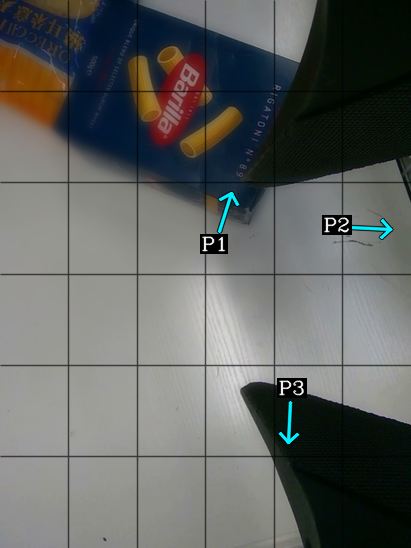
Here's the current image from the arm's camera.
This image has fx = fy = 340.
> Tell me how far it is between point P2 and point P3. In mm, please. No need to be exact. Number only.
311
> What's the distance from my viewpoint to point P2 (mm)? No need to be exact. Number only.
348
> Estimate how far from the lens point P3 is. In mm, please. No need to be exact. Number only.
103
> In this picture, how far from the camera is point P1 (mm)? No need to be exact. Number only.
289
